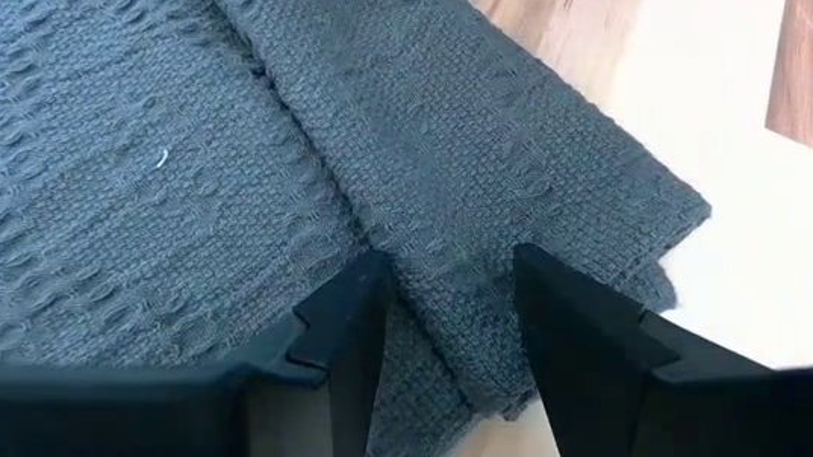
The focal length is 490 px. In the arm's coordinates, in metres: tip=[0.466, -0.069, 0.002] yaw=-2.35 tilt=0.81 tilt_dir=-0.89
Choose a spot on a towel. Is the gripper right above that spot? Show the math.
Towel: pixel (453, 276)
Going straight down, the gripper lands at: (455, 275)
Offset right in the image ~ -0.001 m
Offset up in the image ~ -0.001 m
Image right, in the arm's axes = (cos(yaw), sin(yaw)) = (cos(-2.35), sin(-2.35)) = (-0.703, -0.711)
Image up, in the arm's axes = (-sin(yaw), cos(yaw)) = (0.711, -0.703)
Move = offset right * image right + offset up * image up = -0.001 * (-0.703, -0.711) + (-0.001) * (0.711, -0.703) = (0.000, 0.001) m
Target = tip + move = (0.466, -0.069) + (0.000, 0.001) = (0.466, -0.068) m
Length of the move = sqrt(0.000**2 + 0.001**2) = 0.001 m
Lined up (within 0.02 m)? 0.001 < 0.02, so yes
